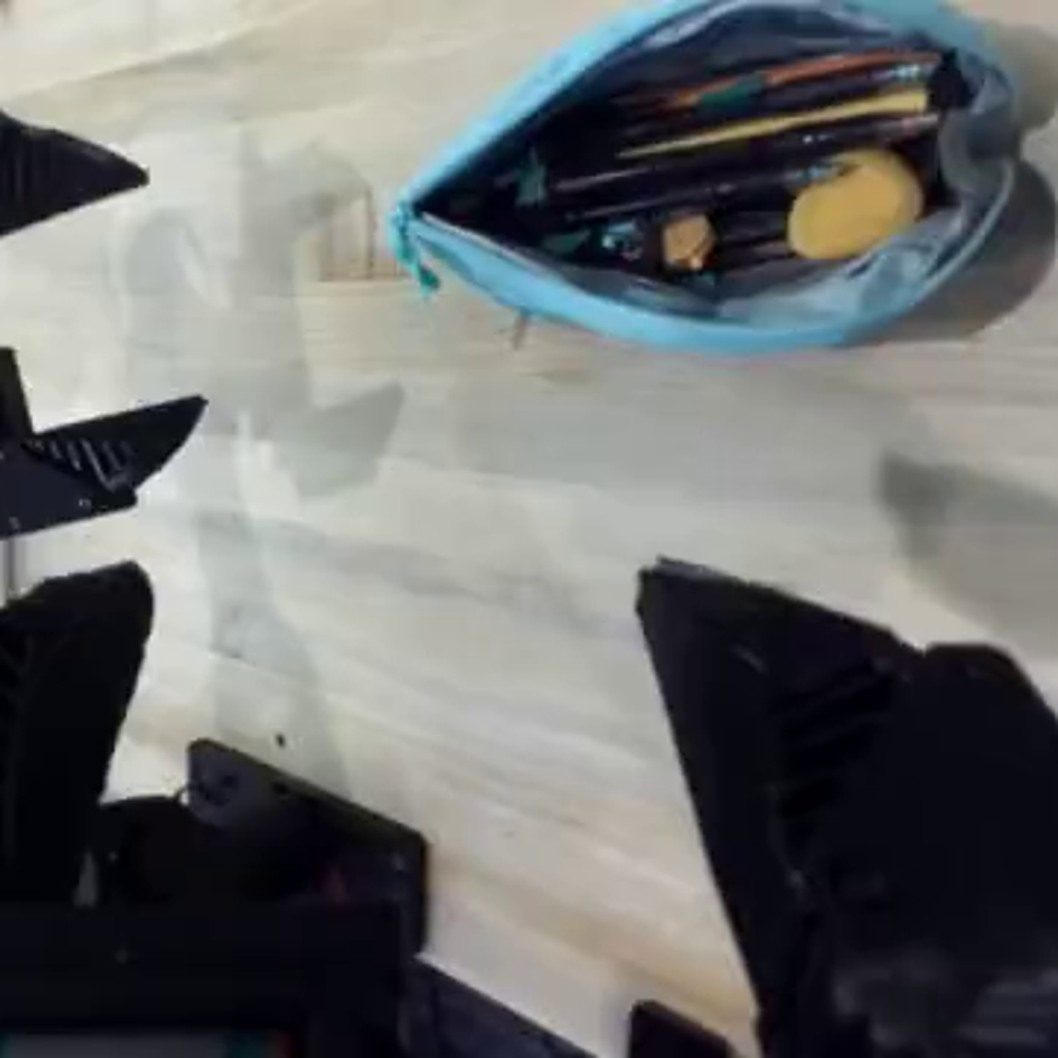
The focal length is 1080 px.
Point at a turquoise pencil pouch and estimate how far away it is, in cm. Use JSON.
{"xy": [618, 295], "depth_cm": 36.7}
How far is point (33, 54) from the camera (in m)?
0.771
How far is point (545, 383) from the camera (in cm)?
48.6
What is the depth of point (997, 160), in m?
0.329
